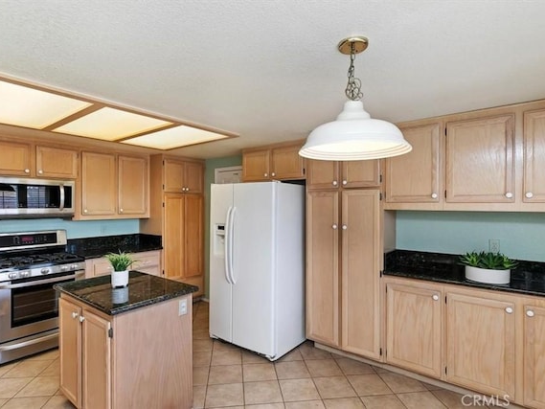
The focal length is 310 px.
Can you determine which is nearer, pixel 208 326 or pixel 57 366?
pixel 57 366

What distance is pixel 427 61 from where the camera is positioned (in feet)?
5.18

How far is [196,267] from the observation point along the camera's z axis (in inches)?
183

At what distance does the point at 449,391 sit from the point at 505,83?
232cm

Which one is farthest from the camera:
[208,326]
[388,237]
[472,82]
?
[208,326]

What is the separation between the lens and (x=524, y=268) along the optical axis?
8.45 ft

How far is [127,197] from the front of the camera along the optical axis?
4087 millimetres

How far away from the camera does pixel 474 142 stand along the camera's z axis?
7.92ft

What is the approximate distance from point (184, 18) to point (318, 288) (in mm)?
2664

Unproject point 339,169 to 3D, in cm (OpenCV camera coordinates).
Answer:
(65, -34, 304)

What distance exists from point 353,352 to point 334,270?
77cm

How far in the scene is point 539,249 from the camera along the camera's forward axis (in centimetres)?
252

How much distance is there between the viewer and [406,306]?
2667 mm

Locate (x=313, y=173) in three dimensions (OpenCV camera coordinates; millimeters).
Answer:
(426, -317, 3240)

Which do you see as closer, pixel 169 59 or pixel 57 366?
pixel 169 59

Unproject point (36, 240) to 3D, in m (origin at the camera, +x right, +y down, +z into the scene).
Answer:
(-2.65, 0.41, 3.49)

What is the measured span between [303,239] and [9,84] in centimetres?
268

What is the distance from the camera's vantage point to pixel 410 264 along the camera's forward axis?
3087 millimetres

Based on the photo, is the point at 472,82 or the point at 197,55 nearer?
the point at 197,55

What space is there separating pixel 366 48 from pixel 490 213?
2099mm

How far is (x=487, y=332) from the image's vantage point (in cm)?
231

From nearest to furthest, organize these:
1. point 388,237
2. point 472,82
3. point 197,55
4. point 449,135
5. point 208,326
point 197,55 < point 472,82 < point 449,135 < point 388,237 < point 208,326

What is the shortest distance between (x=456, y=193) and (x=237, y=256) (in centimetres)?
206
